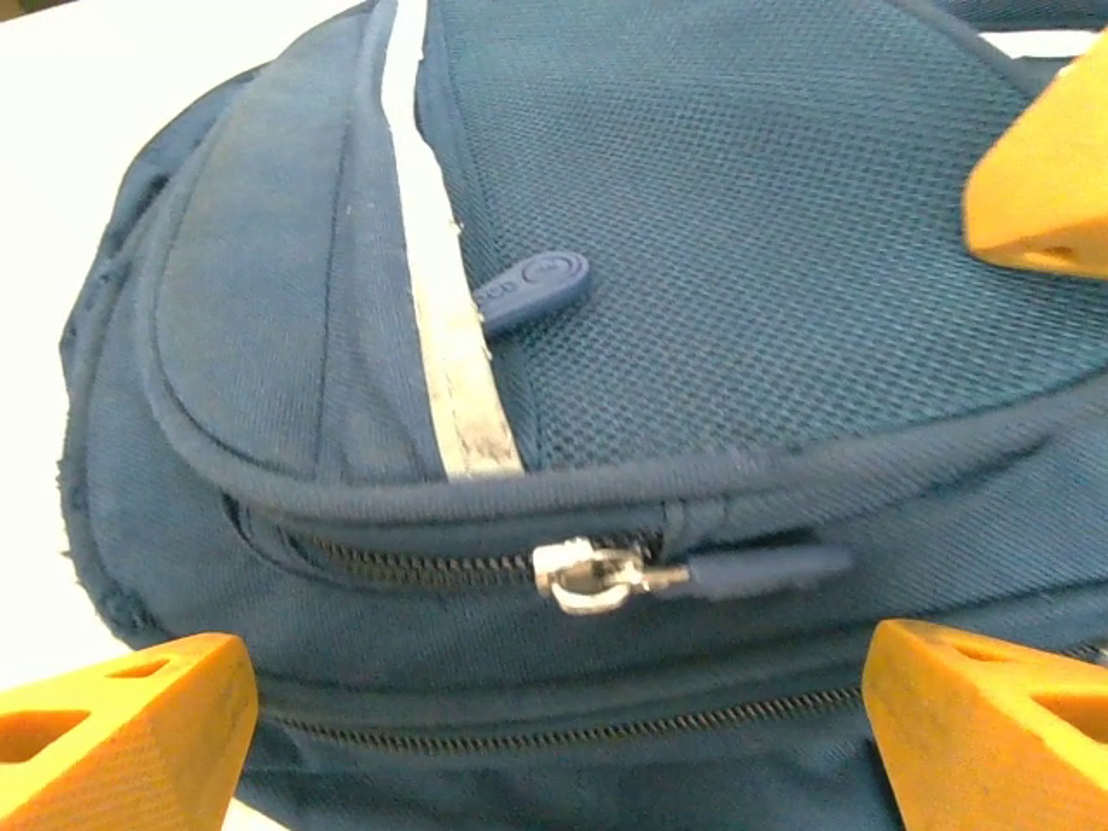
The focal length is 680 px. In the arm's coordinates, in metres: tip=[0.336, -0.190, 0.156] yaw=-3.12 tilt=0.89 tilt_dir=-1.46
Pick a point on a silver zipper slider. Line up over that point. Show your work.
Silver zipper slider: at (598, 577)
Where the gripper would land: (573, 674)
Gap right in the picture ≈ 0.005 m
Gap up in the picture ≈ 0.012 m
Picture right, in the arm's axes = (cos(yaw), sin(yaw)) = (cos(-3.12), sin(-3.12)) = (-1.000, -0.022)
Picture up, in the arm's axes = (-sin(yaw), cos(yaw)) = (0.022, -1.000)
Move = gap right × picture right + gap up × picture up = 0.005 × (-1.000, -0.022) + 0.012 × (0.022, -1.000) = (-0.005, -0.012) m
Target = tip + move = (0.336, -0.190) + (-0.005, -0.012) = (0.331, -0.202) m
Distance to move = √((-0.005)² + (-0.012)²) = 0.013 m
Lined up already (within 0.02 m)? 0.013 < 0.02, so yes
